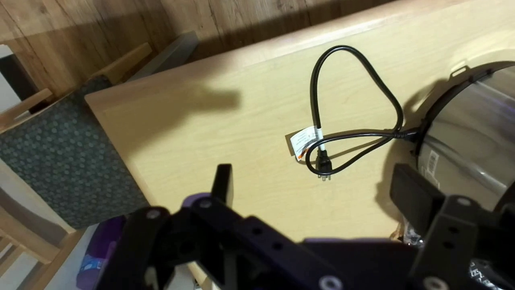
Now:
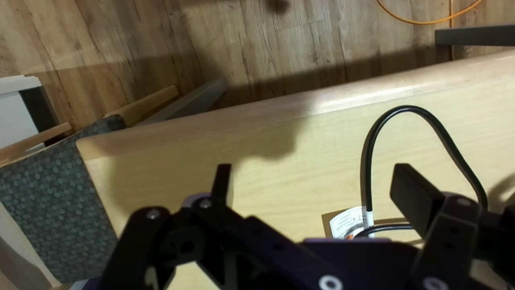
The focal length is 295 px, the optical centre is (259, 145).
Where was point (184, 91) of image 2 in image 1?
[158, 48]
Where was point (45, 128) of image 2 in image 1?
[27, 96]
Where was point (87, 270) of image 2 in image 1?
[98, 215]
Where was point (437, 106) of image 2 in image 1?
[361, 44]
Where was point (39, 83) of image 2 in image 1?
[10, 51]
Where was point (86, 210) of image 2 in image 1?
[89, 163]
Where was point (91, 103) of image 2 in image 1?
[67, 67]
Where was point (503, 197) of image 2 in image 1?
[413, 108]
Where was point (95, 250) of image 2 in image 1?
[102, 197]
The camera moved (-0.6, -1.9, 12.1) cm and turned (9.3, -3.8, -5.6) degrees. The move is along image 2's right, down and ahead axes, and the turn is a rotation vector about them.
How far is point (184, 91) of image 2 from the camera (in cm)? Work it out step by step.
Match in image 1: (158, 48)
Lens distortion: small
Without the rotation = (158, 48) rotated by (-9.3, 3.8, 5.6) degrees = (190, 92)
Parallax in x = 190 − 184 = 6 px, too small to triangulate
Depth ≈ 118.3 cm
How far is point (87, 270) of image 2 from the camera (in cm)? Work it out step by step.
Match in image 1: (98, 215)
Lens distortion: small
Without the rotation = (98, 215) rotated by (-9.3, 3.8, 5.6) degrees = (107, 249)
Parallax in y = 249 − 270 = -21 px
Pixels from centre = 249 − 145 = 104 px
Depth = (focal length × move down − pixels from centre × move ahead) ÷ parallax = (295 × (-1.9) − 104 × 12.1) ÷ (-21) = (-560.5 − 1258.4) ÷ (-21) = -1818.9 ÷ (-21) = 86.6 cm
